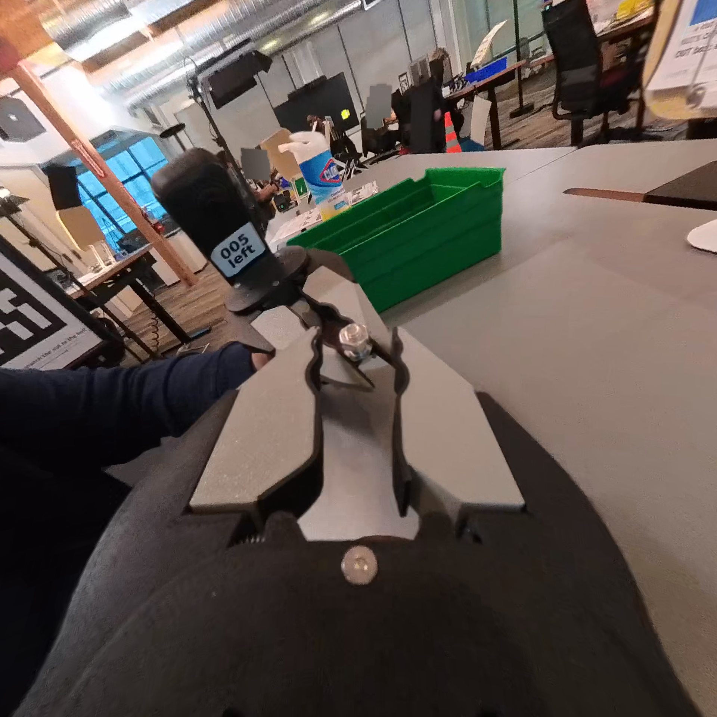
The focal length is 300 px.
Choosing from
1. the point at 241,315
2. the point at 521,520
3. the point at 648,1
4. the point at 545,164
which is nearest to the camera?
the point at 521,520

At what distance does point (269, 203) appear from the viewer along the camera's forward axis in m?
2.911

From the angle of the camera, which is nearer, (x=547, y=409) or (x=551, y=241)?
(x=547, y=409)

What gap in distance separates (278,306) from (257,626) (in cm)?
18.2

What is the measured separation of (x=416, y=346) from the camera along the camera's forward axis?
0.117m

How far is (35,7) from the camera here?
3.012 metres

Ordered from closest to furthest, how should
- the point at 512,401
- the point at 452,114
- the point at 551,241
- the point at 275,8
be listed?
the point at 512,401 → the point at 551,241 → the point at 452,114 → the point at 275,8

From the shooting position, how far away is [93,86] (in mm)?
4299

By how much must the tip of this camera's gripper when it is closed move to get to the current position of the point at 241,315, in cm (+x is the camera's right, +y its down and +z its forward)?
(-8.3, -1.6, 6.2)

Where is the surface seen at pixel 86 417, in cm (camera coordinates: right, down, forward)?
(-31.7, 6.9, 35.1)

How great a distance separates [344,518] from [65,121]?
5.696m

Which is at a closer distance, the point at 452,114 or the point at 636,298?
the point at 636,298

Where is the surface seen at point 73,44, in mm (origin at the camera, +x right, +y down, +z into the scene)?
(-2889, -3181, 3048)

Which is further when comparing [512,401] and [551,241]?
[551,241]

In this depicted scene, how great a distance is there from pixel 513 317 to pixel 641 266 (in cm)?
12.6

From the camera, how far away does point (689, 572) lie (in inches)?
5.43

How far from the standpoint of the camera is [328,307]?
7.49 inches

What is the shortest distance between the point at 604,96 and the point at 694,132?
1.895 ft

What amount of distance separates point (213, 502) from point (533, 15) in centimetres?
734.5

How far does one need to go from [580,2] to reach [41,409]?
9.866ft

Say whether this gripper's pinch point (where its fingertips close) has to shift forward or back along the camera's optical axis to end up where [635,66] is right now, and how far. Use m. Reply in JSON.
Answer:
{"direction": "forward", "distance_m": 1.722}

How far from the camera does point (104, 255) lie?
6.802 ft

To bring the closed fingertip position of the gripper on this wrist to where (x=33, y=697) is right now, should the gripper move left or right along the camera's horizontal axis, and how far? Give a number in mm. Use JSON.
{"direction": "left", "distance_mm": 43}

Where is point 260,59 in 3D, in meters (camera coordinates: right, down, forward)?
(-0.407, -1.249, 1.255)

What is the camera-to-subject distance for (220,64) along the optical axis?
121.1 cm

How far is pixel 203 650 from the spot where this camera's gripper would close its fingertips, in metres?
0.126

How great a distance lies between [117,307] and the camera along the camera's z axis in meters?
4.637
